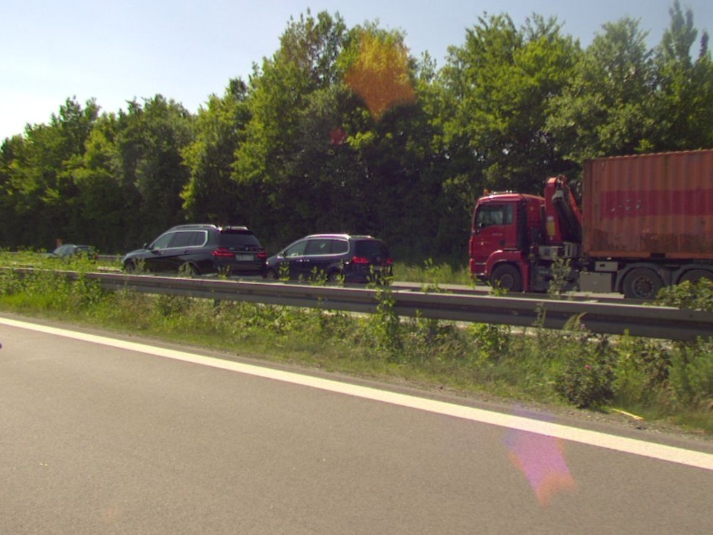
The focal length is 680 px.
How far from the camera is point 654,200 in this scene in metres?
16.7

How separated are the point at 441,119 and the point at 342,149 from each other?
7.30 metres

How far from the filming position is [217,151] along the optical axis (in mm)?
46663

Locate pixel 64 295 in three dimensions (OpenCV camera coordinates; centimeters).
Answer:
(-608, 55, 1434)

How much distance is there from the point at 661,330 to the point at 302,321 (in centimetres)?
536

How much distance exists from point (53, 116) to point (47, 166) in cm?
558

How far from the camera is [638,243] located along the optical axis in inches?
709

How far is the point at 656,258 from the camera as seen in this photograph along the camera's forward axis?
17.0 m

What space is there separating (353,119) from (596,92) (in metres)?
14.9

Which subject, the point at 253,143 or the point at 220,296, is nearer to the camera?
the point at 220,296

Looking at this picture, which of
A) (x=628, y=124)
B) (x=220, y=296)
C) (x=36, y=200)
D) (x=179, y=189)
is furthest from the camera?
(x=36, y=200)

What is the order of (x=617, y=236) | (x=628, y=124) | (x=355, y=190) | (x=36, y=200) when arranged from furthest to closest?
(x=36, y=200)
(x=355, y=190)
(x=628, y=124)
(x=617, y=236)

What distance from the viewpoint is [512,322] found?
24.3 feet

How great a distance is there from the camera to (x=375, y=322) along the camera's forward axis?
9.57 metres

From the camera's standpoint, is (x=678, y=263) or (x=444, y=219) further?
(x=444, y=219)

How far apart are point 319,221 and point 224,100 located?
16.8 meters

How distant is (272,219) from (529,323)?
3803 centimetres

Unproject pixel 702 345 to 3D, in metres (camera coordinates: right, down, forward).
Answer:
(3.44, 0.75, 6.71)

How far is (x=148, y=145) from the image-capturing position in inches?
2072

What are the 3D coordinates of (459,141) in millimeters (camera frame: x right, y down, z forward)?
(5291, -6253, 34331)

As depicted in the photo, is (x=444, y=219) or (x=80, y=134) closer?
(x=444, y=219)

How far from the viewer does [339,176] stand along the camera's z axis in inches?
1507

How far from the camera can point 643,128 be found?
88.6 ft
